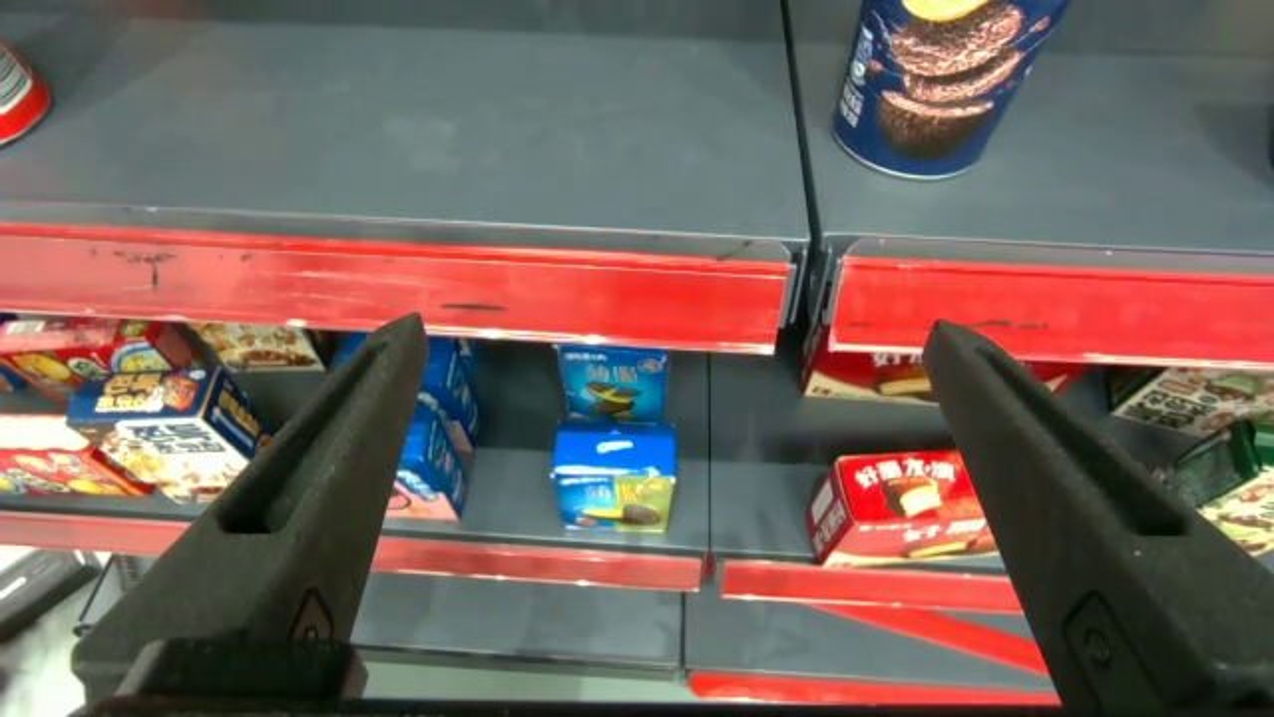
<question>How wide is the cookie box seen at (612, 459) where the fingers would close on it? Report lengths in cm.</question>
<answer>9.7</answer>
